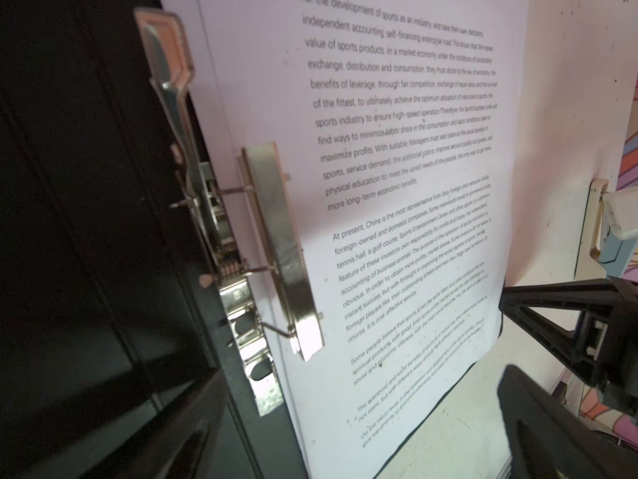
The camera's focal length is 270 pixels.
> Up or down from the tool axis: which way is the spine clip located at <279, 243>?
up
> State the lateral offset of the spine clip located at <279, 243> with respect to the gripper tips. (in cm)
left: 2.7 centimeters
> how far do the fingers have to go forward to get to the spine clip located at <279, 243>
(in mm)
25 millimeters
